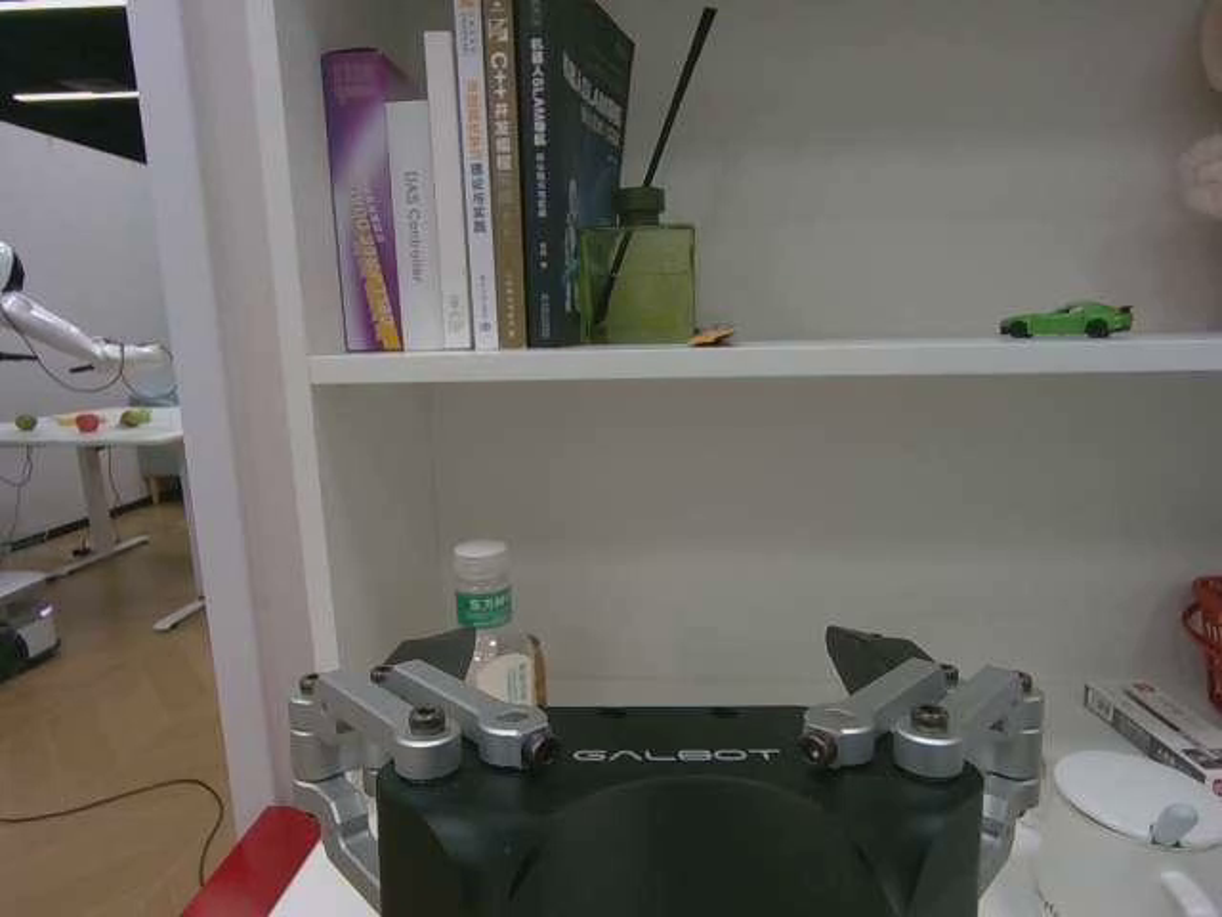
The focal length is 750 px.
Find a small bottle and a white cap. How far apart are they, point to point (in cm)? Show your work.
Small bottle: pixel (652, 306), depth ≈ 57.6 cm
White cap: pixel (482, 562), depth ≈ 53.5 cm
Offset across the image ≈ 22.7 cm
Depth offset = 57.6 - 53.5 = 4.1 cm
Straight-line distance = sqrt(offset across the image^2 + depth offset^2) = sqrt(22.7^2 + 4.1^2) = 23.1 cm
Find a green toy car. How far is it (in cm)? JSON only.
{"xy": [1093, 319], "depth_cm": 50.8}
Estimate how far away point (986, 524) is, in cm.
71.4
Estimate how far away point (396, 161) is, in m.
0.515
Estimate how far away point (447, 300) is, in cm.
52.7
